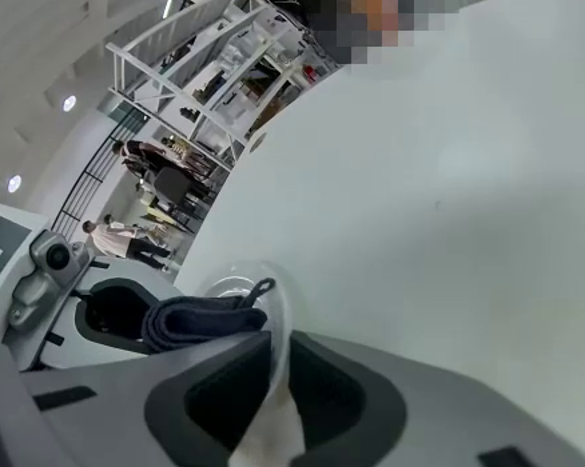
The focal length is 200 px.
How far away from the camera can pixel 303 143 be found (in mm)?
270

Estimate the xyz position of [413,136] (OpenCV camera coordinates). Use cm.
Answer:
(9.7, -7.7, 14.0)

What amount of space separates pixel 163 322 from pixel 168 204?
3.002 m

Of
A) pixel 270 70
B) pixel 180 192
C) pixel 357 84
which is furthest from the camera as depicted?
pixel 270 70

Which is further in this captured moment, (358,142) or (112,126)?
(112,126)

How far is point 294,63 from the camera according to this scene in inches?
84.78

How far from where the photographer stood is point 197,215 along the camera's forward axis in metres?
3.231

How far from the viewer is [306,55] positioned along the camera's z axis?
235.1cm

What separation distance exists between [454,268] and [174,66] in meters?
2.106

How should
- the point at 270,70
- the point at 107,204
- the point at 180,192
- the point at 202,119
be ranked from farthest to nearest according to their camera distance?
the point at 107,204 → the point at 270,70 → the point at 180,192 → the point at 202,119

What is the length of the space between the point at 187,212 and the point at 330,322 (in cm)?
351.7

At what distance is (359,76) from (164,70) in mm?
1939

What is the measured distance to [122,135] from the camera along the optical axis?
5199mm

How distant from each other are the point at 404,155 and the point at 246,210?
22.7cm

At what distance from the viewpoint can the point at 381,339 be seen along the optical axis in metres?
0.094

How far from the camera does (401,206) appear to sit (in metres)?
0.125

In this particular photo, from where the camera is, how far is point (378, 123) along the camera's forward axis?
0.582 feet

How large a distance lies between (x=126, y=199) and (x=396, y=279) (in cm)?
749.7

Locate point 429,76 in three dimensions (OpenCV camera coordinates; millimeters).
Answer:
(140, -156, 151)

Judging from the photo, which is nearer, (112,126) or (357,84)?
(357,84)

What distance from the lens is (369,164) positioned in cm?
16.3

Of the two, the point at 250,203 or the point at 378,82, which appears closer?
the point at 378,82

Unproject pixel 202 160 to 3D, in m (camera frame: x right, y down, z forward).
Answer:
(-2.334, -1.909, 4.775)
